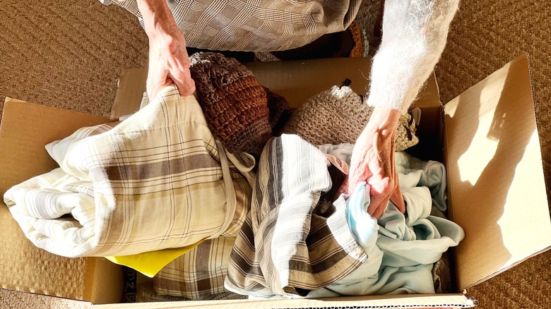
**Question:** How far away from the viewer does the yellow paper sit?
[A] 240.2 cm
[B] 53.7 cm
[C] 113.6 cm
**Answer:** C

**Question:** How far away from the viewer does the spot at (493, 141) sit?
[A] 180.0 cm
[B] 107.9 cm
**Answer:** B

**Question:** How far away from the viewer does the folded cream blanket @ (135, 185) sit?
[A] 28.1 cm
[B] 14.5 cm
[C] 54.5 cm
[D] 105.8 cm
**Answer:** D

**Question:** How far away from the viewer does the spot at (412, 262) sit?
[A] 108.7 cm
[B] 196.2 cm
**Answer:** A

